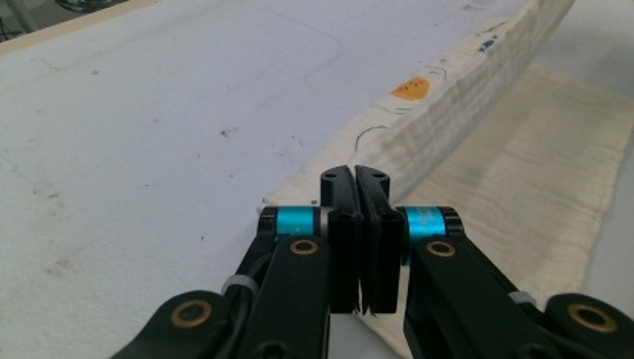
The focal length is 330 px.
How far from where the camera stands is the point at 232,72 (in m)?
0.300

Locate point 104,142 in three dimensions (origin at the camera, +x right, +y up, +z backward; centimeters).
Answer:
(-15.5, 2.7, -24.1)

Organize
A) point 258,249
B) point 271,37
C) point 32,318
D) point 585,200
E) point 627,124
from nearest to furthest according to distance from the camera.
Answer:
1. point 258,249
2. point 32,318
3. point 585,200
4. point 627,124
5. point 271,37

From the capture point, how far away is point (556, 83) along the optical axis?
292mm

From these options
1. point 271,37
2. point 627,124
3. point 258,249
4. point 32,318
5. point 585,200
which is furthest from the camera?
point 271,37

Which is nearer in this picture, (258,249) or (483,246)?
(258,249)

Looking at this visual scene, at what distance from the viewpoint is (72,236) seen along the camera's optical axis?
0.627ft

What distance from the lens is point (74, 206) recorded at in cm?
20.4

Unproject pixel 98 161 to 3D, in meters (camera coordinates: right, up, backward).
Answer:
(-0.151, 0.013, -0.229)

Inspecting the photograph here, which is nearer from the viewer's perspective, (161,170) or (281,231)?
(281,231)

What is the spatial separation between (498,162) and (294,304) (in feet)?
0.722

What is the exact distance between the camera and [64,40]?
1.110 feet

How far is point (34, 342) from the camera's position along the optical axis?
0.507 feet

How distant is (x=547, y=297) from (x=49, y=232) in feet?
0.910

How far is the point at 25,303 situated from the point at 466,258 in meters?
0.208

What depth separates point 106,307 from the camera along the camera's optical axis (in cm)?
16.5

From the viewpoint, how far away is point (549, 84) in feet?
0.951

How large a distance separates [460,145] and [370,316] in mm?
144

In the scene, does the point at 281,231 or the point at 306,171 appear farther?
the point at 306,171

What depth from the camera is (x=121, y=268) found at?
178 millimetres

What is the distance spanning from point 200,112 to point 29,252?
0.141 metres

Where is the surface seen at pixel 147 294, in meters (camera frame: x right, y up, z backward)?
(-0.087, -0.059, -0.169)

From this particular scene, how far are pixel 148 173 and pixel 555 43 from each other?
1.312 ft
